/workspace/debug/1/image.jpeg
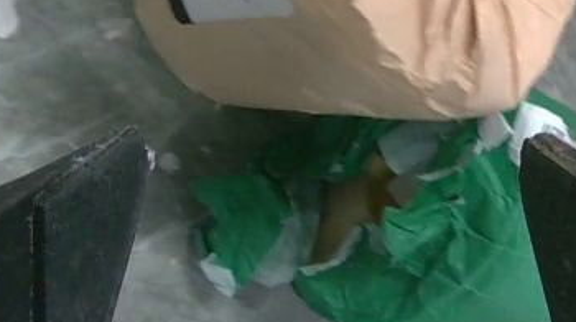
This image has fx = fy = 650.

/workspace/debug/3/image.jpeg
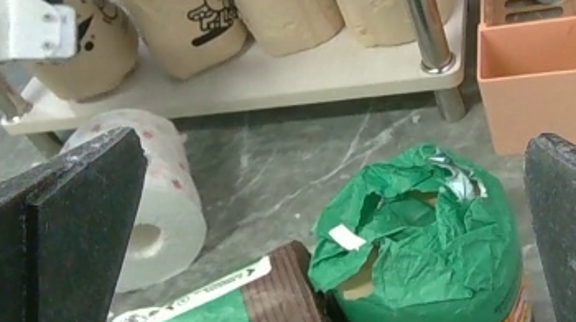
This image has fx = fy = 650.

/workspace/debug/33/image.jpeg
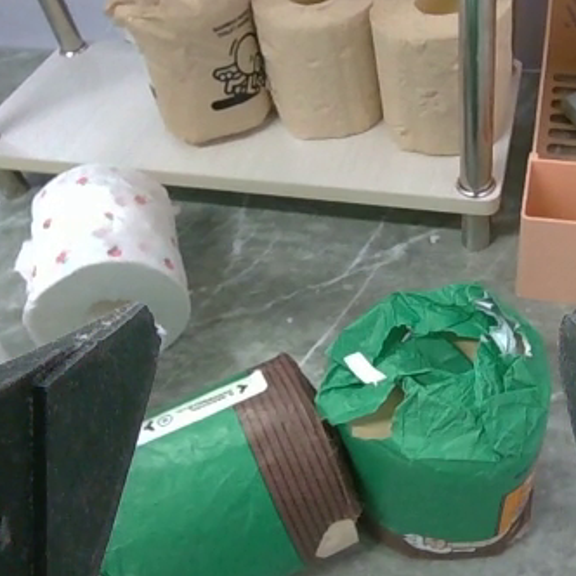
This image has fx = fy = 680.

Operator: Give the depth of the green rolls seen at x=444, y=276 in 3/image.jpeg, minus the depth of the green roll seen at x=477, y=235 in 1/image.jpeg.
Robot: 134mm
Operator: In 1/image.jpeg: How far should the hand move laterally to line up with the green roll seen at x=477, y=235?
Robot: 40mm right
